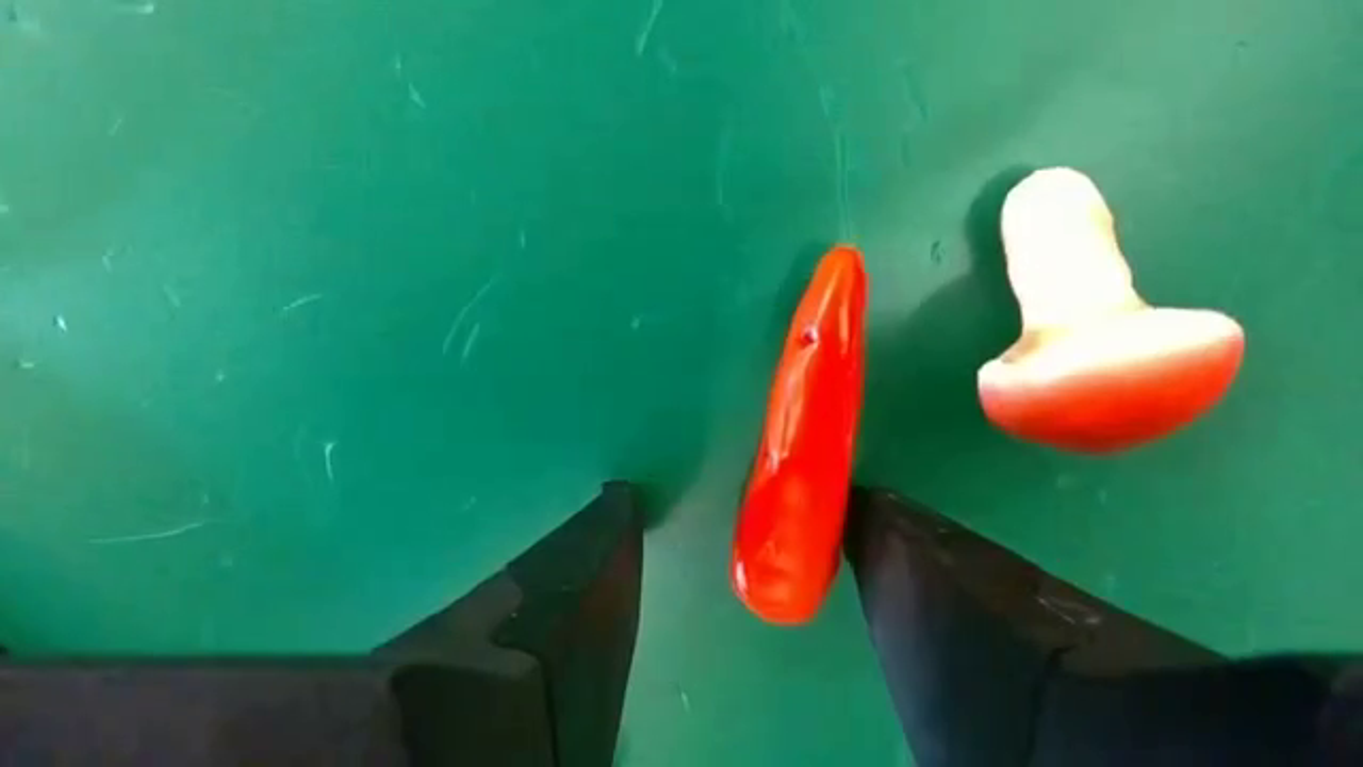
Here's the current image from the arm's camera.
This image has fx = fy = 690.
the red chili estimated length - 5.4 cm
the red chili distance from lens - 9.9 cm
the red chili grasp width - 1.3 cm
